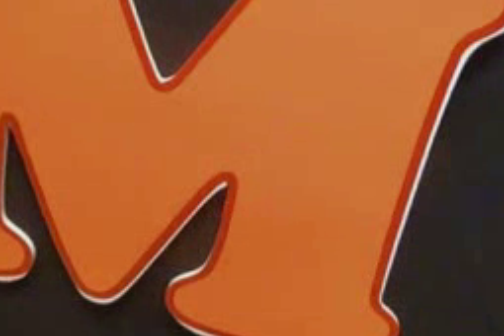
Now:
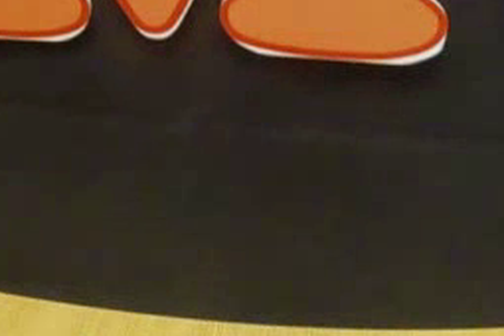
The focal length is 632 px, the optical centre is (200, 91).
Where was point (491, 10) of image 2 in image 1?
[442, 318]
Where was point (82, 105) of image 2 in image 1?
out of view
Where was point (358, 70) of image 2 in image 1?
out of view
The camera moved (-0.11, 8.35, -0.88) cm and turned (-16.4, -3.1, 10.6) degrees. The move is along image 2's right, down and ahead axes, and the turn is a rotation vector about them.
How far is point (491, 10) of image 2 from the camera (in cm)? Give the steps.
Same point in image 1: (442, 318)
Lens distortion: too large to triangulate
Estimated depth ≈ 37.4 cm
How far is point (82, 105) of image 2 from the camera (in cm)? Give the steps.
Same point in image 1: out of view, so can't triangulate
Estimated depth ≈ 46.4 cm
